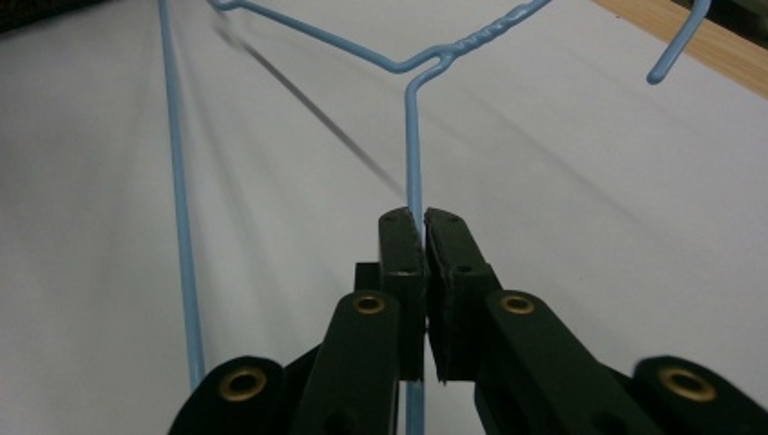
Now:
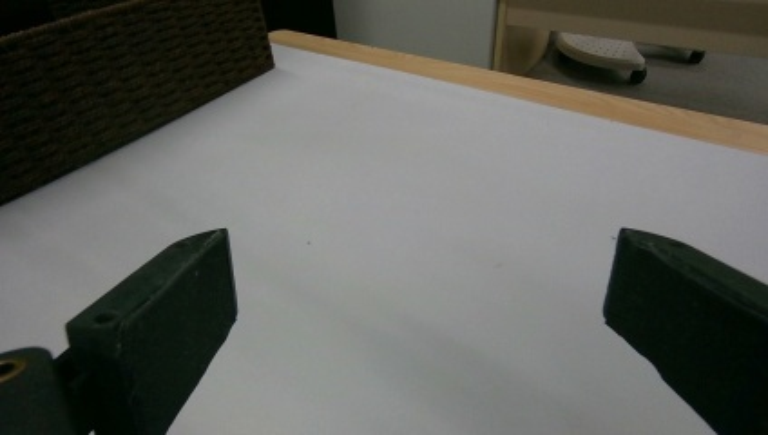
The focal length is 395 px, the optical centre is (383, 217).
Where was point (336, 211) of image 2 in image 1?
hidden
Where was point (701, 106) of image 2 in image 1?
out of view
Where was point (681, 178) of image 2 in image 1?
out of view
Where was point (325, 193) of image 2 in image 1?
hidden
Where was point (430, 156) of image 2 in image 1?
[605, 195]
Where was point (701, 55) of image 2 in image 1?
out of view
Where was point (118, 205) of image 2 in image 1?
[33, 146]
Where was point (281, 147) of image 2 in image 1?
[338, 93]
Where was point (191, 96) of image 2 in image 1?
out of view
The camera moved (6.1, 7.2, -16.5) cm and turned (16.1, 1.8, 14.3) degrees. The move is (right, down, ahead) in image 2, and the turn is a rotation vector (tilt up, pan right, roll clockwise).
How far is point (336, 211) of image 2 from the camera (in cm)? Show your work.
In image 1: hidden, so can't triangulate
Depth ≈ 31.7 cm
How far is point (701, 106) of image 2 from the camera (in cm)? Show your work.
In image 1: out of view, so can't triangulate
Depth ≈ 141.5 cm
